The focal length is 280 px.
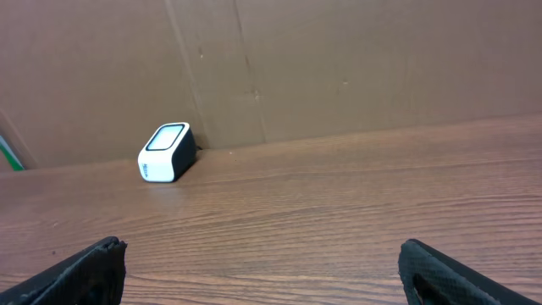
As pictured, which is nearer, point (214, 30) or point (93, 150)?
point (214, 30)

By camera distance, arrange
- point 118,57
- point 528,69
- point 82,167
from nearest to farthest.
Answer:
point 528,69, point 118,57, point 82,167

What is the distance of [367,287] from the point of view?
276mm

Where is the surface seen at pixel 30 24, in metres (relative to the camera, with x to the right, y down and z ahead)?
(-0.569, -0.301, 0.650)

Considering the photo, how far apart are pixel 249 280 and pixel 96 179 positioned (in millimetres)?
543

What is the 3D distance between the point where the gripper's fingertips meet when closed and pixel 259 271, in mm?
250

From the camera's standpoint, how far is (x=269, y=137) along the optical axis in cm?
65.9

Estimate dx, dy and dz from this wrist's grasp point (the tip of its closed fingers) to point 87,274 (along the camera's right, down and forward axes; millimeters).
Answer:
(-50, -1, -19)

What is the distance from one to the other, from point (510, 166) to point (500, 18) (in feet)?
0.88

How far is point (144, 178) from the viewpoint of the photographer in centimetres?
58.7

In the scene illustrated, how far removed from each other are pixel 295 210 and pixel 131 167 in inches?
18.96

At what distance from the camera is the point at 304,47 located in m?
0.55

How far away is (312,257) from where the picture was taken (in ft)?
1.06

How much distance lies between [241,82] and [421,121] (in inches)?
15.46

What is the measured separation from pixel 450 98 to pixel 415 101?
2.59 inches

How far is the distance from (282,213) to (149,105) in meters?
0.47

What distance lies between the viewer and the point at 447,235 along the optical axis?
12.28 inches

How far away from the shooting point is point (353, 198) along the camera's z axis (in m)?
0.41

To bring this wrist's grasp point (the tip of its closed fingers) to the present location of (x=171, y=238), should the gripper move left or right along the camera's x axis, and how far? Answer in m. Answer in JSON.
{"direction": "left", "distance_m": 0.145}

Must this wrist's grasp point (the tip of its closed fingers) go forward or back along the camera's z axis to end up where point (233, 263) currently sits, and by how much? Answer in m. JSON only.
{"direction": "forward", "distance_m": 0.245}

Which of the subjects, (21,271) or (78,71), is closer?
(21,271)

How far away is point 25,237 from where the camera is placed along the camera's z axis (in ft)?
1.61

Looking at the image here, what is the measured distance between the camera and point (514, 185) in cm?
36.3

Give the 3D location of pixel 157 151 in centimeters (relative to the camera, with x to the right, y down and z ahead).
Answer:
(-23.0, 0.0, 57.1)

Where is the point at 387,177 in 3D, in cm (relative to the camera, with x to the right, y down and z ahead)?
(18.9, 4.2, 43.6)

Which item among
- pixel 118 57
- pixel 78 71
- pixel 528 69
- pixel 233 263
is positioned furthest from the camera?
pixel 78 71

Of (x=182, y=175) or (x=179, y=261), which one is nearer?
(x=179, y=261)
